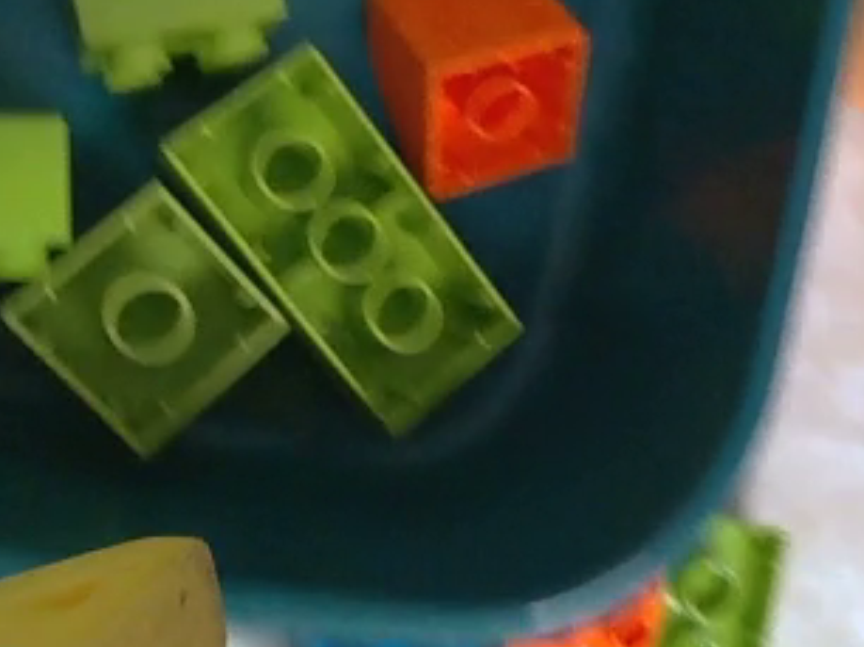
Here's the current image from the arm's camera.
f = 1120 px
Query: From what you can see on screen, is the orange lego at pixel 481,57 up or down from the small green brick at pixel 286,165?
Result: up
Query: Is the small green brick at pixel 286,165 narrow enough to fit between gripper fingers that open to 0.016 m?
Result: no
Query: The small green brick at pixel 286,165 stays put; if you carried the orange lego at pixel 481,57 there, would you move it right or left across the image?
Result: left
